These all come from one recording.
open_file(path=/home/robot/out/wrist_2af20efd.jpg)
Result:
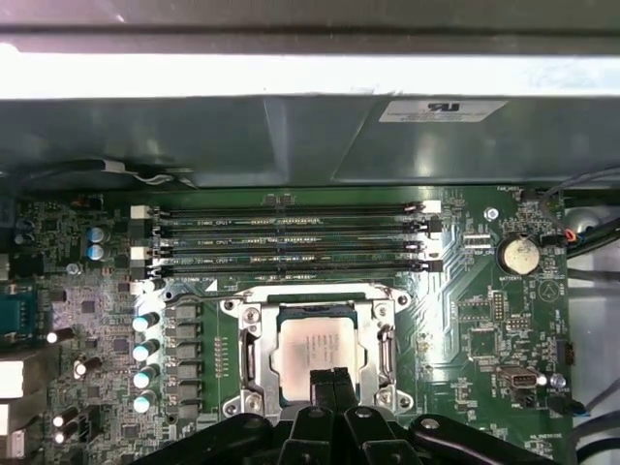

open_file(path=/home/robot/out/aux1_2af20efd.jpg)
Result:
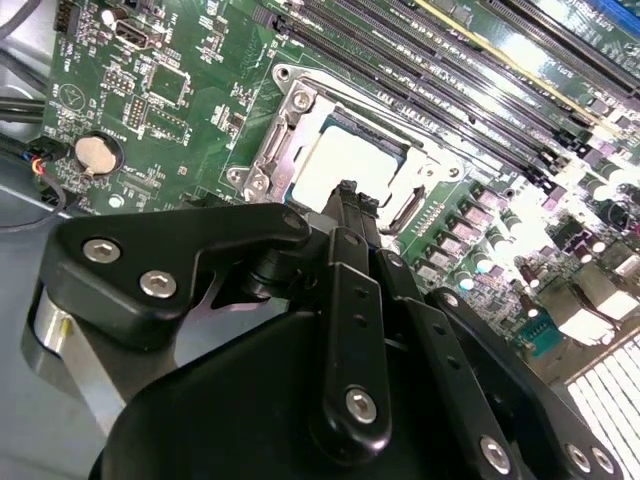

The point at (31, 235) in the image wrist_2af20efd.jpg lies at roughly 203mm from the camera.
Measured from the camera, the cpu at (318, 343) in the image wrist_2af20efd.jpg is 200mm away.
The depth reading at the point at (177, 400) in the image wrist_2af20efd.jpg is 202mm.
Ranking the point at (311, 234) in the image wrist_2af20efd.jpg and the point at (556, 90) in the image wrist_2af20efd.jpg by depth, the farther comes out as the point at (311, 234) in the image wrist_2af20efd.jpg.
